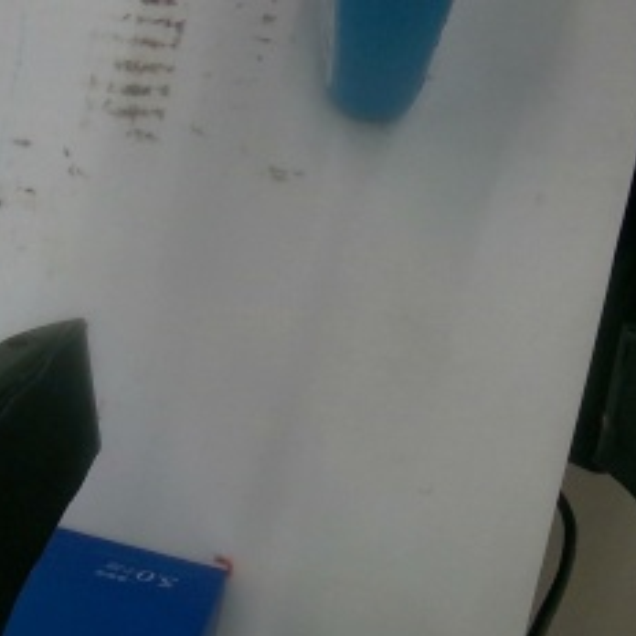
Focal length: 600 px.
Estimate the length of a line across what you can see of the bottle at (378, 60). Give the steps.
Real size ≈ 4.1 cm
Opposite edges: (327, 60), (429, 60)
Apparent size = 429 - 327 = 102 px
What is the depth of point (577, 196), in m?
0.278
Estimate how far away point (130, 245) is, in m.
0.286
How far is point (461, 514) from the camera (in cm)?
27.9
